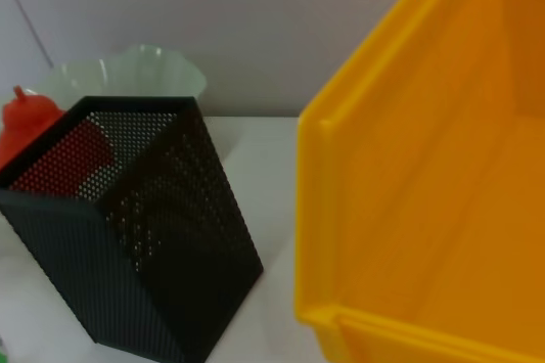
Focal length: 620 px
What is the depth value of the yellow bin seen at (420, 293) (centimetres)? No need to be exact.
~28 cm

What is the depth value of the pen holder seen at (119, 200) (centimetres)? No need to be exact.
~24 cm

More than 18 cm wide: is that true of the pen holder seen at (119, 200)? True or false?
false

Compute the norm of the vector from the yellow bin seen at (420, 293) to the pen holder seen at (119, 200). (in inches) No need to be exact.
~5 in

